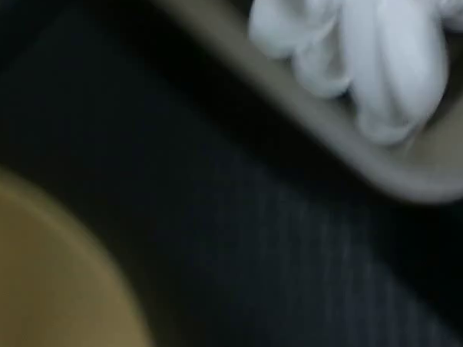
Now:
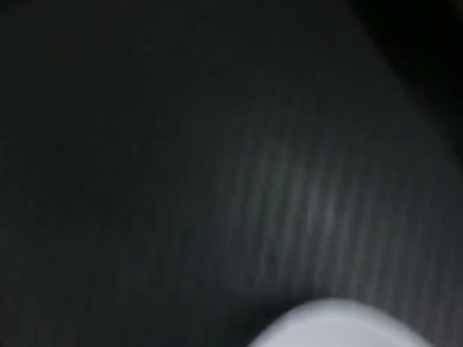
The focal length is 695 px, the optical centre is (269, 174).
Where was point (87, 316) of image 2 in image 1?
out of view
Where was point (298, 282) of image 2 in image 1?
out of view
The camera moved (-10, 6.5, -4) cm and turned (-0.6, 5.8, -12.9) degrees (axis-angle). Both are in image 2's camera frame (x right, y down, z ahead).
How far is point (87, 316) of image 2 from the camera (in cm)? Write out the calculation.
In image 1: out of view, so can't triangulate
Depth by eye ≈ 34.8 cm
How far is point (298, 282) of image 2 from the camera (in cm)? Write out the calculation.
In image 1: out of view, so can't triangulate
Depth by eye ≈ 36.7 cm
